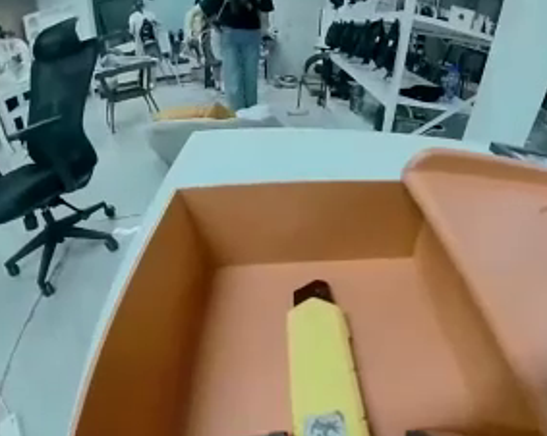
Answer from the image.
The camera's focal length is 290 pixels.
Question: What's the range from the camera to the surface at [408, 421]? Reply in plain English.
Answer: 92 millimetres, roughly.

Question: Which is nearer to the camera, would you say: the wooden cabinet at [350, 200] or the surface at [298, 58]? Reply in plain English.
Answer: I don't see the wooden cabinet anywhere in the frame.

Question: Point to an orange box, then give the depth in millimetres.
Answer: [153, 317], 116 millimetres

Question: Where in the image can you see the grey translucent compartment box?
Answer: I'd need a view that shows the grey translucent compartment box, and this one doesn't.

